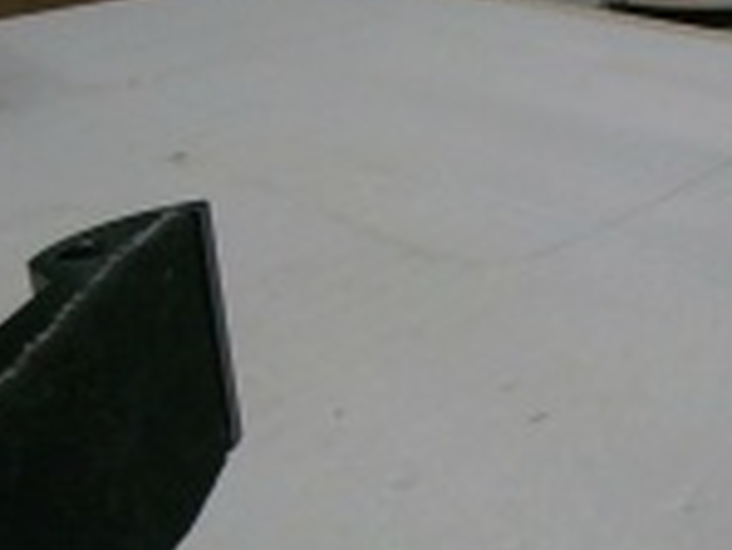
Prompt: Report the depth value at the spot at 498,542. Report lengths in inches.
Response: About 7.8 in.

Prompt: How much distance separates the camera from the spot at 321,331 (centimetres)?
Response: About 28.0 cm from the camera.

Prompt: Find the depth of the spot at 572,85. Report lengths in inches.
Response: About 17.5 in.

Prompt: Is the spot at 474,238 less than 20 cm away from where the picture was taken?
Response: Nope.

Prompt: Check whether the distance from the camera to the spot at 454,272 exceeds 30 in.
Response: Nope.

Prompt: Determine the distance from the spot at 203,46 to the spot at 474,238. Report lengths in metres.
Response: 0.298 m

